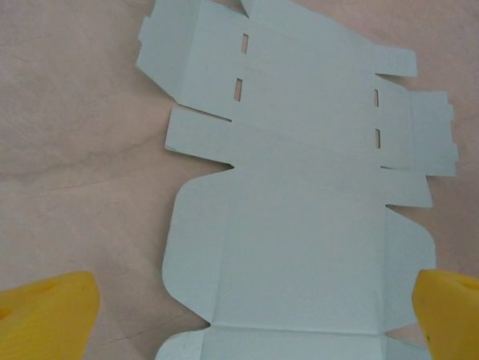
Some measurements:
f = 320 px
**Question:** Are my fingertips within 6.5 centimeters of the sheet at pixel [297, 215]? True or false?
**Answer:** false

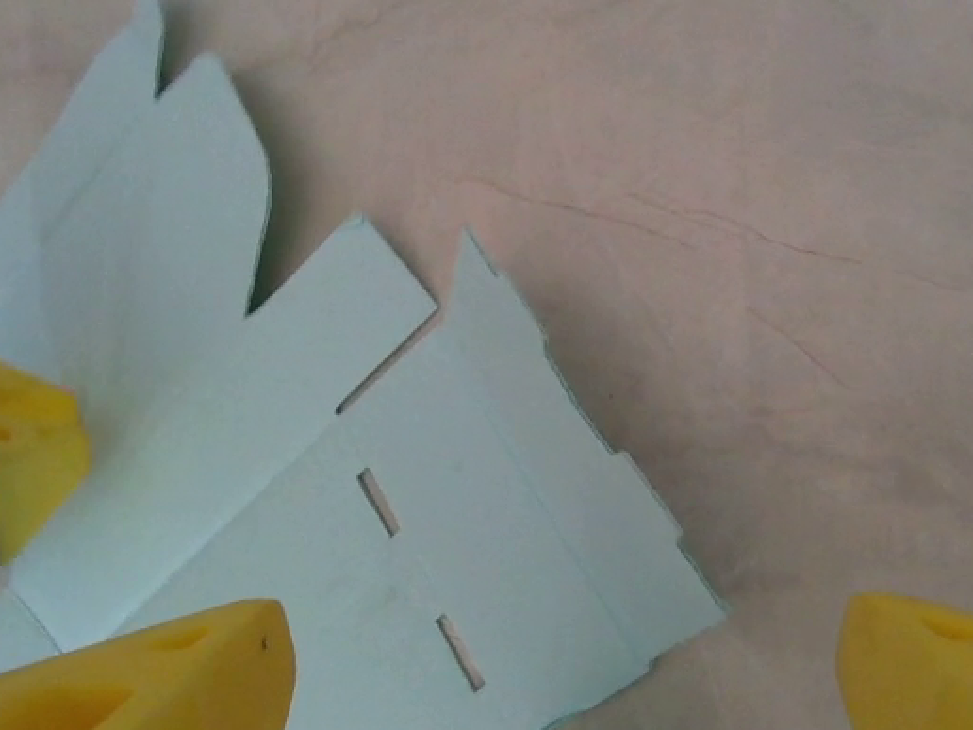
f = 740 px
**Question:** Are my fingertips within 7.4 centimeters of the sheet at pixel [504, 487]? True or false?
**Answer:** false

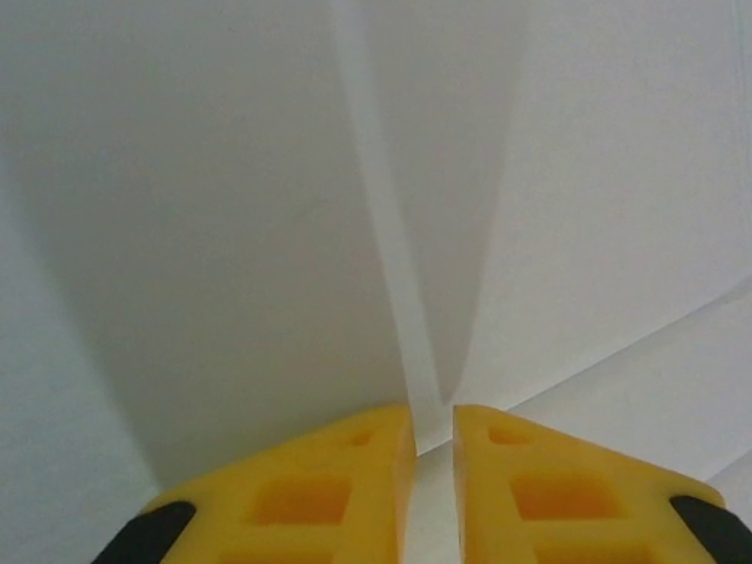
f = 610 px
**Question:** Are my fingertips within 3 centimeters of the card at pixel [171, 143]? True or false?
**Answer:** false

